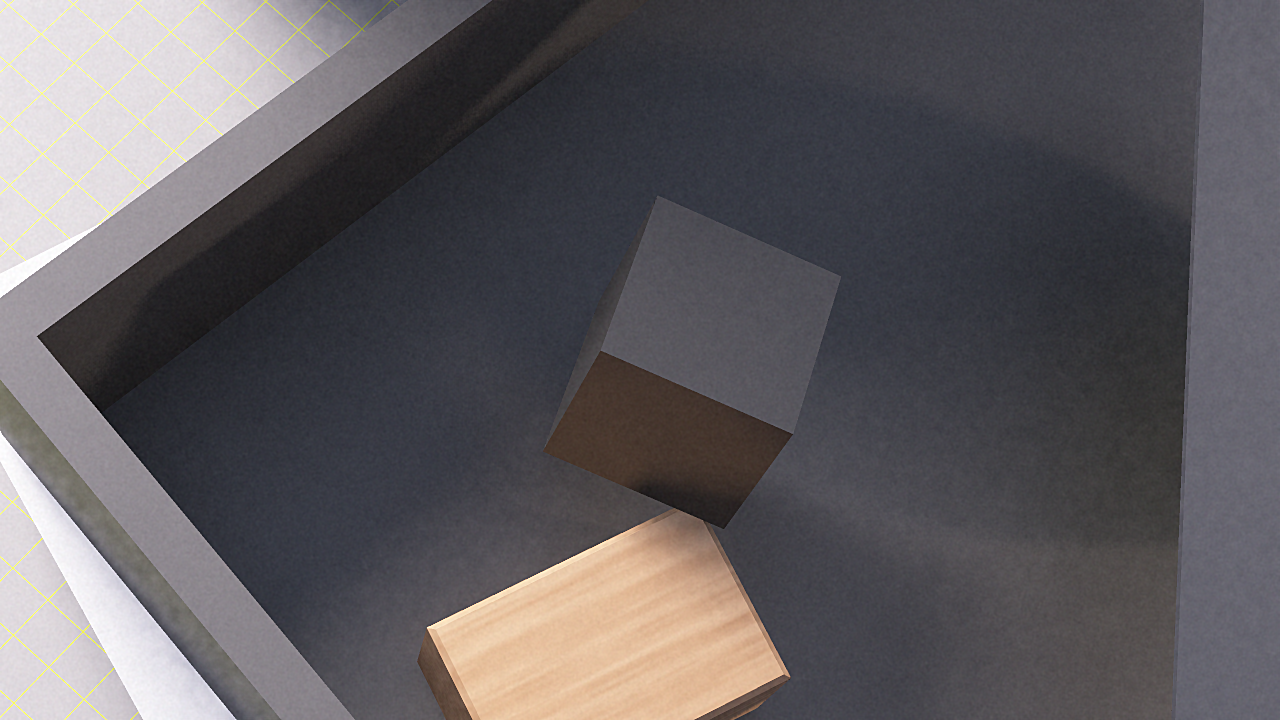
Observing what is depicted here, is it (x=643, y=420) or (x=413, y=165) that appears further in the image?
(x=413, y=165)

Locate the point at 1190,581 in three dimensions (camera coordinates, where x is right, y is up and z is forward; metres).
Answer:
(0.100, -0.040, 0.474)

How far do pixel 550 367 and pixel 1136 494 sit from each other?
0.129 m

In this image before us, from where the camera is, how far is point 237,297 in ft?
1.757

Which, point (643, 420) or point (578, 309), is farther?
point (578, 309)

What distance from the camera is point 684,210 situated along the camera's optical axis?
490mm

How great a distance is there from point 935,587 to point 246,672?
0.162 m

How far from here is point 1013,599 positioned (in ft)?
1.798

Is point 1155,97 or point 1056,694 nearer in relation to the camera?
point 1056,694

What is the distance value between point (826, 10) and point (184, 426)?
0.170 metres

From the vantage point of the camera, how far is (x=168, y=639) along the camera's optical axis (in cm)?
52.6

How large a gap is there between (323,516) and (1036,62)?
19.0 centimetres

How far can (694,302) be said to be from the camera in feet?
1.574

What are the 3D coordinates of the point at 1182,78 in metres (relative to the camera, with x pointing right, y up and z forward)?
(0.123, 0.064, 0.587)

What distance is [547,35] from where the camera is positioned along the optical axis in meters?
0.540

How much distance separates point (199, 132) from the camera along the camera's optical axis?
557 mm

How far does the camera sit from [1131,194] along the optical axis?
1.895ft
